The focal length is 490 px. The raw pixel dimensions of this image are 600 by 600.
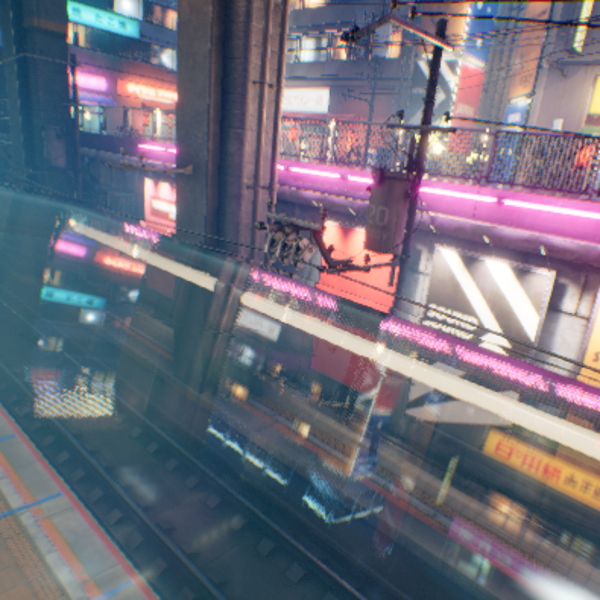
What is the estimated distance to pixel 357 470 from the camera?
1191 centimetres

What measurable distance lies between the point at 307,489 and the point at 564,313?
24.0 feet

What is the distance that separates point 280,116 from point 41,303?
16.7 meters

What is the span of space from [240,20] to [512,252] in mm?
8483

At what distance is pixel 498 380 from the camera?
180 centimetres

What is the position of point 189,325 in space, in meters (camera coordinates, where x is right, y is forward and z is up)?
(-3.29, 15.10, -0.82)

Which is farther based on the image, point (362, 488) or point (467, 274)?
point (362, 488)

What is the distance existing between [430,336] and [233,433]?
1289 cm

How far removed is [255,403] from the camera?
1482 centimetres

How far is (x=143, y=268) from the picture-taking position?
22.5 m

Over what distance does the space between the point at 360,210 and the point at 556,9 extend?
543 inches

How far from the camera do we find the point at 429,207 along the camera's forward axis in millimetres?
12006

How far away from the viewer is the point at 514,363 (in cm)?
167

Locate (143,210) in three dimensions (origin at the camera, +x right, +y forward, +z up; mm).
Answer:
(-6589, 21787, 3776)

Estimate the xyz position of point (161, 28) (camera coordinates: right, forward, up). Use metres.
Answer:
(-11.27, 43.12, 22.55)

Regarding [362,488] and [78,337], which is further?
[78,337]

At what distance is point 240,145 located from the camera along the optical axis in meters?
13.0

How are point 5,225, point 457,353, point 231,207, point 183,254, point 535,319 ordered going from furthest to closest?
1. point 231,207
2. point 535,319
3. point 5,225
4. point 183,254
5. point 457,353

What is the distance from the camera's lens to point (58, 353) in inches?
777

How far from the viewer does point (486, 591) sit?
28.2 feet

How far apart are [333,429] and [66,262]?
17.1 metres

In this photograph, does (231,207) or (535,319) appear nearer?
(535,319)

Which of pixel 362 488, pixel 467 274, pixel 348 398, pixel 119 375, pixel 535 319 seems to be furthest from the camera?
pixel 119 375
